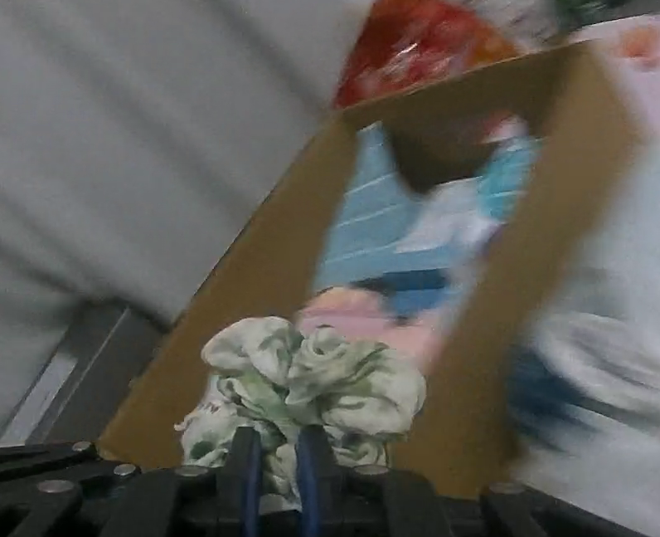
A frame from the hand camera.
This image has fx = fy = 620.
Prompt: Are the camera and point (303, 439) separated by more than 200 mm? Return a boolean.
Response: False

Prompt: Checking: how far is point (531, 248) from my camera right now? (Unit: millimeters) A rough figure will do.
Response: 312 mm.

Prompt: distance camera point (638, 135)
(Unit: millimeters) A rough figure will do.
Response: 380 mm.

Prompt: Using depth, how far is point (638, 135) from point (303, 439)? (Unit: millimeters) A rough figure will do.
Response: 362 mm.

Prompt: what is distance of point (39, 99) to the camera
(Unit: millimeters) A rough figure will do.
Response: 1295 mm.

